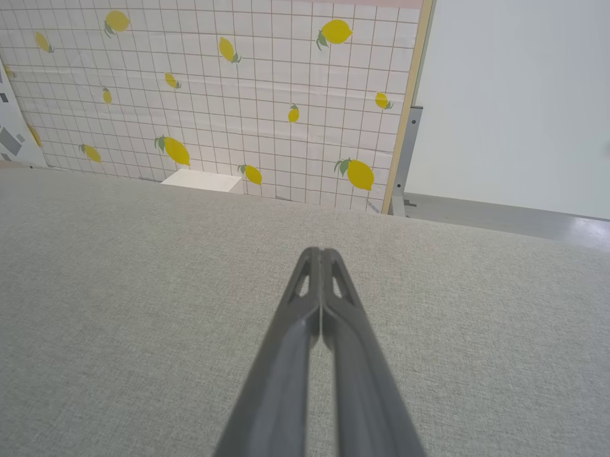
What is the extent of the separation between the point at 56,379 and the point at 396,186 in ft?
3.413

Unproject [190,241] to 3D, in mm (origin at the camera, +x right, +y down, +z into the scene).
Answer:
(-130, 15, 360)

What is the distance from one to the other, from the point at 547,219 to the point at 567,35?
0.576 m

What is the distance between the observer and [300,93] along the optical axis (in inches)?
32.91

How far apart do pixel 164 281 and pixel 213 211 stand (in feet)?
0.464

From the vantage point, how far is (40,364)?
0.761 feet

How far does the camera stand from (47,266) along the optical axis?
0.317m

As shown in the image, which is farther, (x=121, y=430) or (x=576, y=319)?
(x=576, y=319)

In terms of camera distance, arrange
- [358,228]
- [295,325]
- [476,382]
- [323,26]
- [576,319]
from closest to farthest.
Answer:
[295,325] → [476,382] → [576,319] → [358,228] → [323,26]

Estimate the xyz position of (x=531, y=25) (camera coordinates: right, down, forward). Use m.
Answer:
(0.594, -0.534, 0.782)

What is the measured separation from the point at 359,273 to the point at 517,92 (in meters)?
0.896

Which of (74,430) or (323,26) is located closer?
(74,430)

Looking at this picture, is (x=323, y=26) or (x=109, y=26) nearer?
(x=323, y=26)

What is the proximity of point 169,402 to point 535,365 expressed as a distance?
280 millimetres

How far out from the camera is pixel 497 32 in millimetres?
808

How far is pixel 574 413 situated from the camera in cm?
21.4

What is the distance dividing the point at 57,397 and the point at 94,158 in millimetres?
1125

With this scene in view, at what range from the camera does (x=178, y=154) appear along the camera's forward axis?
40.46 inches

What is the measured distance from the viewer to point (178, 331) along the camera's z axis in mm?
259

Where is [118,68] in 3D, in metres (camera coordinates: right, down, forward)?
(-0.543, -0.467, 0.904)

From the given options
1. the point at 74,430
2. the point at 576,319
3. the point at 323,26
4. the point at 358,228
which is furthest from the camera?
the point at 323,26

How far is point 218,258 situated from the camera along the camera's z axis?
0.338 m

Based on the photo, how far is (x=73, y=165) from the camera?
3.781 feet
